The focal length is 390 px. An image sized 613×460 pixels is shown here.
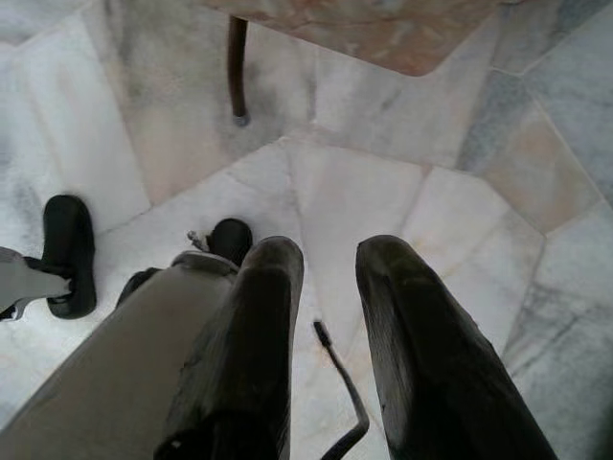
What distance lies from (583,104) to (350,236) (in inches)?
18.18

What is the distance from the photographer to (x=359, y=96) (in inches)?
25.34

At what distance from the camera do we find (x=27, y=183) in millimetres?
635

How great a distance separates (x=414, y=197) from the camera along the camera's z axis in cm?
66.4

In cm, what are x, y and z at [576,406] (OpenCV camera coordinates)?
(50.1, 33.6, 71.5)

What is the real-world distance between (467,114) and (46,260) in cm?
71.4

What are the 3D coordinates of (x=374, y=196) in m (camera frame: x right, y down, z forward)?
(0.118, -0.049, 0.660)

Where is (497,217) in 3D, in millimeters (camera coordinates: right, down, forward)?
(337, -15, 677)

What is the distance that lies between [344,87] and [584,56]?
1.359 ft

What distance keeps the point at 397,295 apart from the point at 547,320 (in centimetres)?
77.7

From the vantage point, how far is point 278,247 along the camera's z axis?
9.2 centimetres

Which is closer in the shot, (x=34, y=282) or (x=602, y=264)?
(x=34, y=282)

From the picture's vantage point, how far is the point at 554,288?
2.284 ft

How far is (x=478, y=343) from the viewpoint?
0.064 m

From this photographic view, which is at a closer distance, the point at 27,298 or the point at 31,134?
the point at 27,298

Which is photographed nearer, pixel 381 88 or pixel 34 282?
pixel 34 282

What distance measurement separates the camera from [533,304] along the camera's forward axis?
0.698 m

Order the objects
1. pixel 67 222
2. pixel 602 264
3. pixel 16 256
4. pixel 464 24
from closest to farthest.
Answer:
pixel 464 24 → pixel 16 256 → pixel 67 222 → pixel 602 264

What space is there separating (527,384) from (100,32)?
0.961m

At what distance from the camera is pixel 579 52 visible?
654mm

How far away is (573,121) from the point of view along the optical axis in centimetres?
66.4

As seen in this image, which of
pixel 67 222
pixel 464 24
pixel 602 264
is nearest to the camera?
pixel 464 24

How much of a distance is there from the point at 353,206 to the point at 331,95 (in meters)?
0.188
